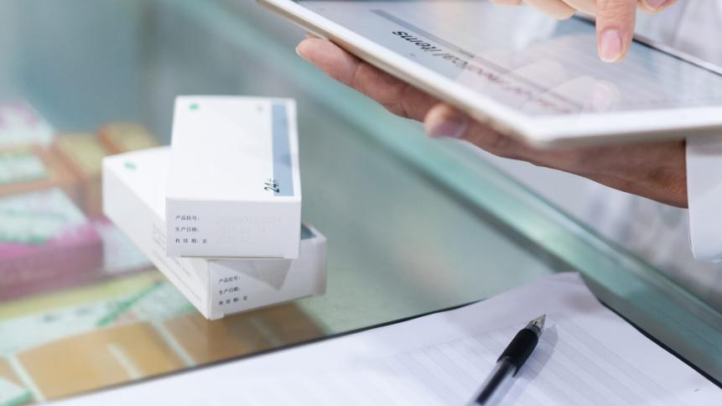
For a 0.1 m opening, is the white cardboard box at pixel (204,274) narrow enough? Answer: Yes.
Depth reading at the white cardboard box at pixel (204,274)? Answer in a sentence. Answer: That's 0.700 m.
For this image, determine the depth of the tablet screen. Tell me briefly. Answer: Somewhere near 0.725 m.
